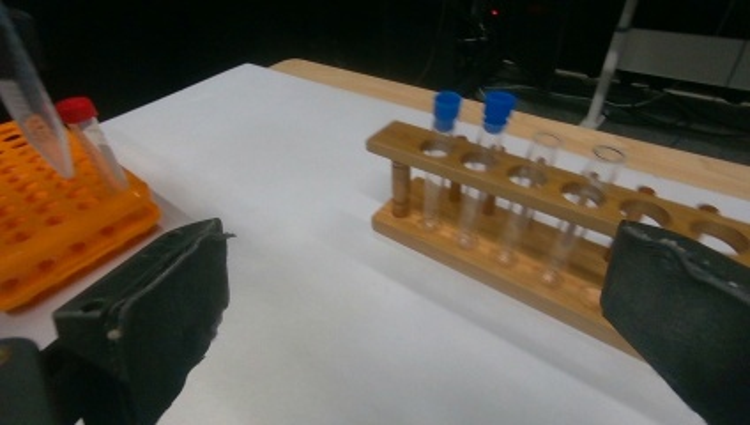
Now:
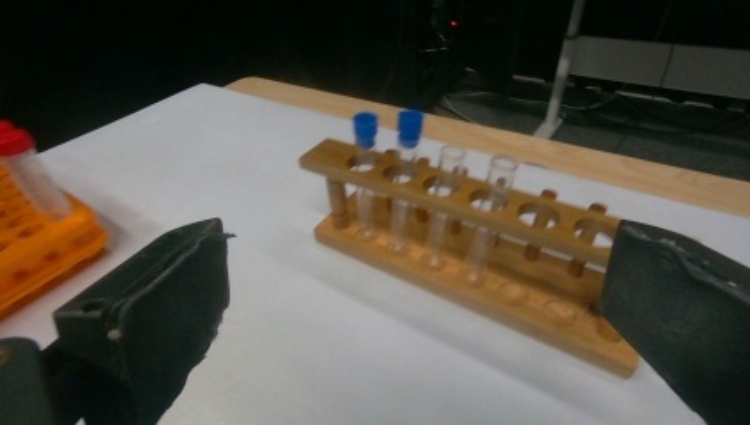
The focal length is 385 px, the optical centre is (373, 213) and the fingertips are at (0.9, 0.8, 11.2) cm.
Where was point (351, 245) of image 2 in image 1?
[412, 235]
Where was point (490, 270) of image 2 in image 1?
[570, 271]
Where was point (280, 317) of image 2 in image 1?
[337, 308]
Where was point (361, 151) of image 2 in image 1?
[437, 135]
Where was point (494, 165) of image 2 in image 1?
[596, 156]
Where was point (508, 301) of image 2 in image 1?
[589, 306]
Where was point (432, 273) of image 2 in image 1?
[502, 270]
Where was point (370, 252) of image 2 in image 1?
[433, 243]
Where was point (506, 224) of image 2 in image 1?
[606, 220]
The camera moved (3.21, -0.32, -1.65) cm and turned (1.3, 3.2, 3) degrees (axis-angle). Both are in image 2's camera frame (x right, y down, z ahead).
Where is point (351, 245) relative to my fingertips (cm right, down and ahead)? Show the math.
In image 1: (412, 235)
Lens distortion: small
With the camera's turn undone = (412, 235) rotated by (-1.3, -3.2, -3) degrees = (392, 242)
Parallax in x = 392 - 351 = 41 px
Pixels from centre = 392 - 373 = 19 px
Depth = (focal length * move right - pixels from centre * move ahead) / parallax = (385 * 3.21 - 19 * (-1.65)) / 41 = (1235.85 - (-31.35)) / 41 = 1267.2 / 41 = 30.9 cm
Right of the camera = (x - centre x) * depth / focal length = (351 - 373) * 30.9 / 385 = -1.8 cm
Down from the camera = (y - centre y) * depth / focal length = (245 - 213) * 30.9 / 385 = 2.6 cm
Offset = (right, down, depth) - fingertips = (-1.8, 2.6, 30.9) - (0.9, 0.8, 11.2) = (-2.7, 1.8, 19.7) cm
Would the fingertips close on that exact spot? no
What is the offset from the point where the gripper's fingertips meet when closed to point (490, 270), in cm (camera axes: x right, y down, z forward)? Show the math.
In image 1: (570, 271)
Lens distortion: small
With the camera's turn undone = (570, 271) rotated by (-1.3, -3.2, -3) degrees = (547, 269)
Parallax in x = 547 - 490 = 57 px
Pixels from centre = 547 - 373 = 174 px
Depth = (focal length * move right - pixels from centre * move ahead) / parallax = (385 * 3.21 - 174 * (-1.65)) / 57 = (1235.85 - (-287.1)) / 57 = 1522.95 / 57 = 26.7 cm
Right of the camera = (x - centre x) * depth / focal length = (490 - 373) * 26.7 / 385 = 8.1 cm
Down from the camera = (y - centre y) * depth / focal length = (270 - 213) * 26.7 / 385 = 4.0 cm
Offset = (right, down, depth) - fingertips = (8.1, 4.0, 26.7) - (0.9, 0.8, 11.2) = (7.2, 3.2, 15.5) cm
Would the fingertips close on that exact spot? no
